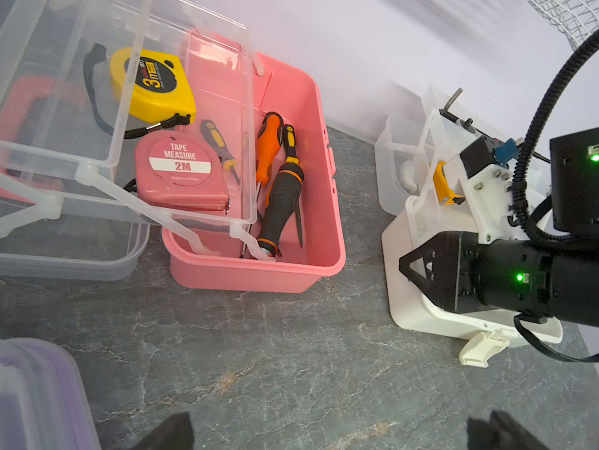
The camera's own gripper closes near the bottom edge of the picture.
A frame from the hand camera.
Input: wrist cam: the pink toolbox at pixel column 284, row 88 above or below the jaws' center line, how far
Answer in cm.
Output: up: 10
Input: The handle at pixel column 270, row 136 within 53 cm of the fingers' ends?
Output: yes
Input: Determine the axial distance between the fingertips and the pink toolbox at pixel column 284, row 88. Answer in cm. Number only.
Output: 39
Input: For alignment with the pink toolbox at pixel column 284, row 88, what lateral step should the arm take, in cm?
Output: left: 6
